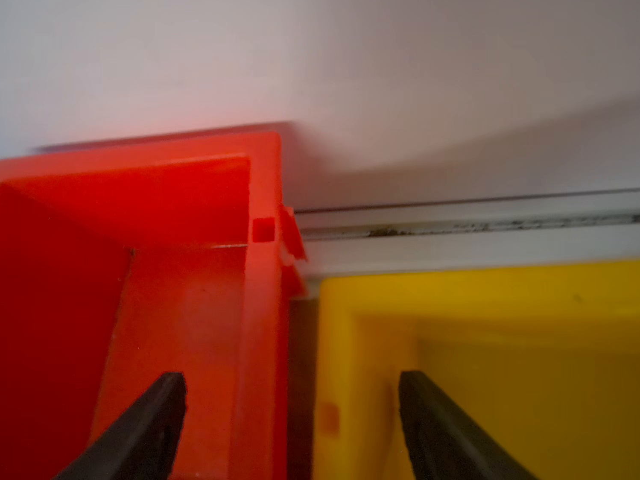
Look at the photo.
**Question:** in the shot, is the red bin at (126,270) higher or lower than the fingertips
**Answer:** higher

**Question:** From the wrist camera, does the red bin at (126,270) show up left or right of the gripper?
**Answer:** left

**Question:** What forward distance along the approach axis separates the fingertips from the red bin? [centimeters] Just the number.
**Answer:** 8.0

